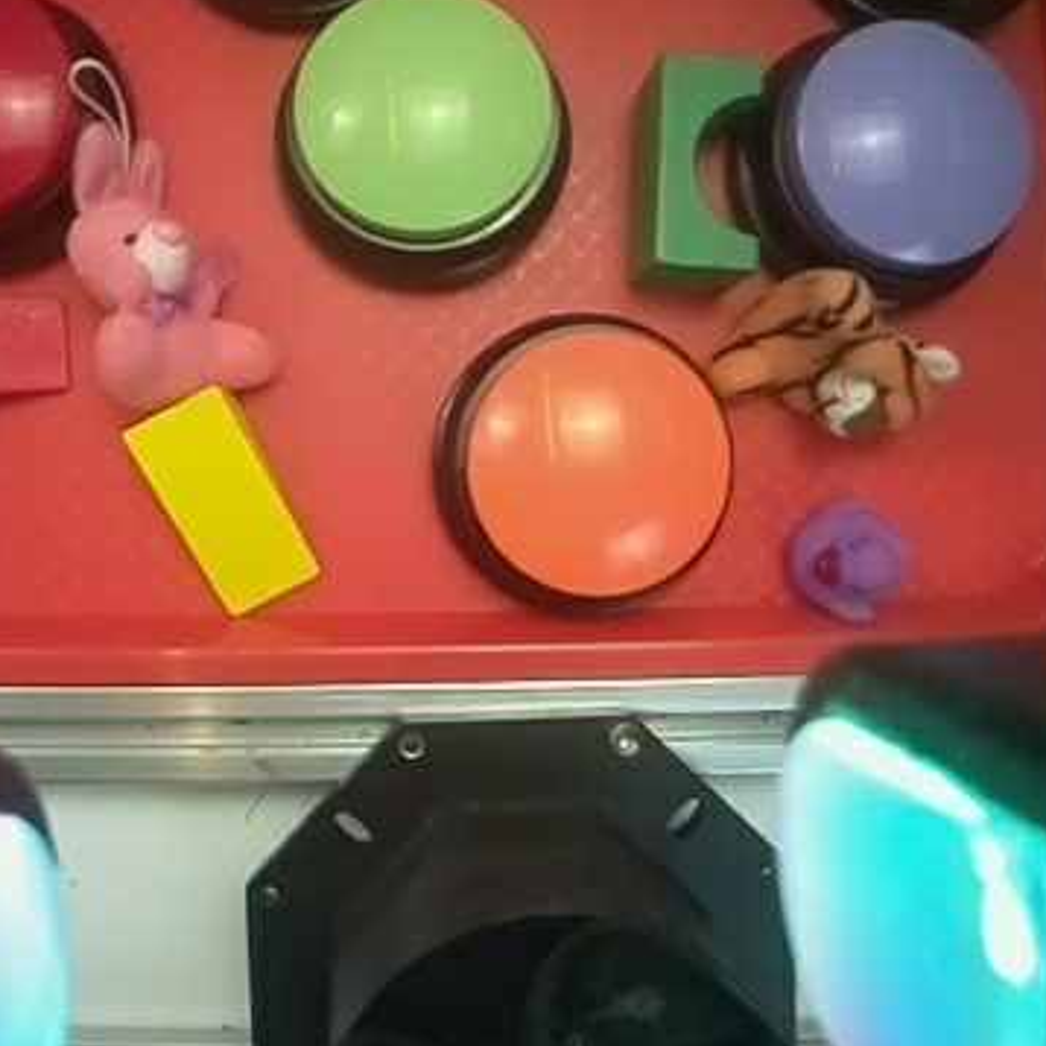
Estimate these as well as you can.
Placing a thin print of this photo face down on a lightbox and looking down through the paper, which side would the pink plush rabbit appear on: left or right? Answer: Right
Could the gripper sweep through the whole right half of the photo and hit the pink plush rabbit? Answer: No
